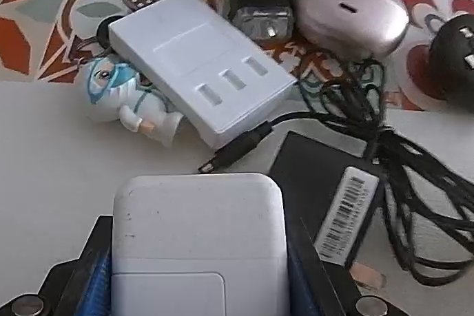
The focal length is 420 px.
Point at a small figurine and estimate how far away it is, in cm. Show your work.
Location: (113, 89)
Endpoints: (77, 77), (182, 116)
Size in pixels = √((182 - 77)² + (116 - 77)²) = 112 px
Actual size ≈ 4.7 cm
Depth = focal length · actual size / size in pixels = 420 · 4.7 / 112 = 17.6 cm
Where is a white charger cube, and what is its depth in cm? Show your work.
Location: (197, 244)
Endpoints: (112, 261), (286, 255)
Size in pixels = √((286 - 112)² + (261 - 255)²) = 174 px
Actual size ≈ 4.1 cm
Depth = focal length · actual size / size in pixels = 420 · 4.1 / 174 = 9.9 cm
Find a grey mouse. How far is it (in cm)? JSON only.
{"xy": [346, 11], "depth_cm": 18.2}
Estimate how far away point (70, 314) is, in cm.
7.4
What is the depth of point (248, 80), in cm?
17.6
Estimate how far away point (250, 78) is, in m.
0.18
